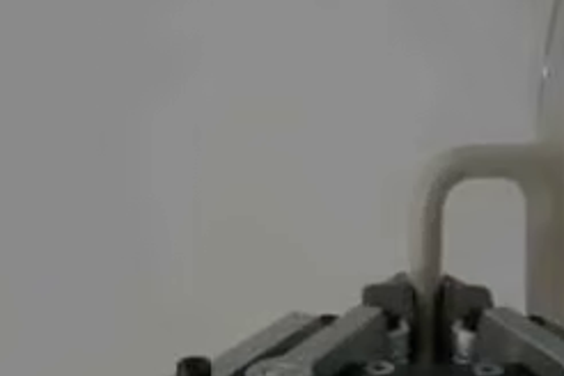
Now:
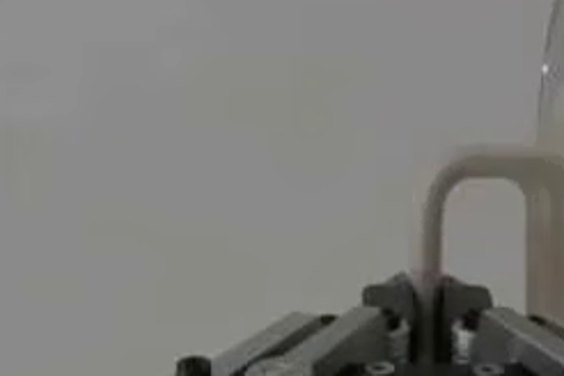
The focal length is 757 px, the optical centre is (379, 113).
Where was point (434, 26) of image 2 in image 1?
out of view
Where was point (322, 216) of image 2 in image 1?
[45, 72]
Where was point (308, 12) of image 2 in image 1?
out of view
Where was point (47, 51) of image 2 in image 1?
out of view
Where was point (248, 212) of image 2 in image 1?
out of view
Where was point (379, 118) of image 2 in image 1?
out of view
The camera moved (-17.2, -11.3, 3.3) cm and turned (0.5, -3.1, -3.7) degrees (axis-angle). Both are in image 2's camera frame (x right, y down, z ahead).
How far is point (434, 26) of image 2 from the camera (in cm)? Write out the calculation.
In image 1: out of view, so can't triangulate
Depth ≈ 53.5 cm
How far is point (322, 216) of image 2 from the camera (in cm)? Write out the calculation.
In image 1: (45, 72)
Lens distortion: small
Corrected for the turn = (45, 72) rotated by (-0.5, 3.1, 3.7) degrees = (96, 60)
Disparity in x = 96 - 322 = -226 px
Pixels from centre = 96 - 379 = -283 px
Depth = (focal length × move right - pixels from centre × move ahead) / disparity = (757 × (-17.2) - (-283) × 3.3) / (-226) = (-13020.4 - (-933.9)) / (-226) = -12086.5 / (-226) = 53.5 cm
